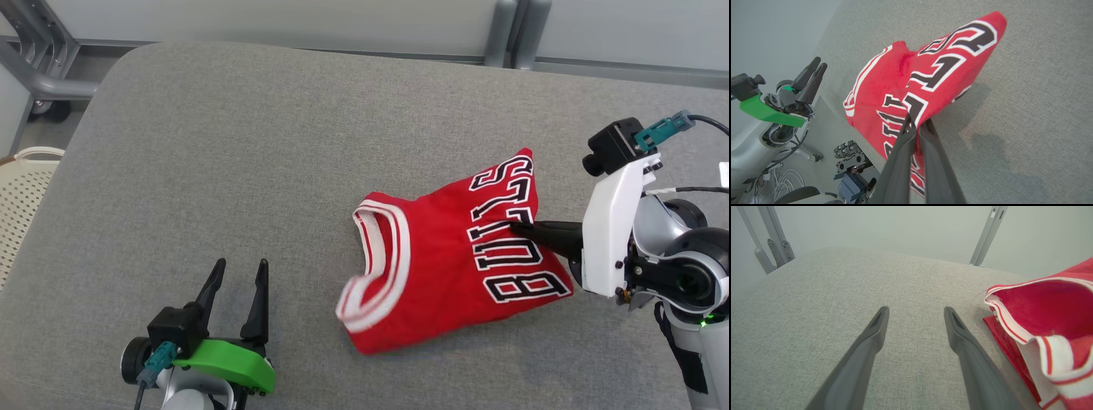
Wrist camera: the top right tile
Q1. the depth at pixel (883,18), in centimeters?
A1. Around 31.9 centimeters

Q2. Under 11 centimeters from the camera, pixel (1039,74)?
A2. No

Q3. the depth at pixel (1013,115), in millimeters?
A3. Around 179 millimeters

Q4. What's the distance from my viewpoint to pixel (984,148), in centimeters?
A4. Around 18.8 centimeters

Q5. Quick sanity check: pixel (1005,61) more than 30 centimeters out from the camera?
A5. No

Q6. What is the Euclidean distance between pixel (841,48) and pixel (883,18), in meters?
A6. Around 0.147 meters

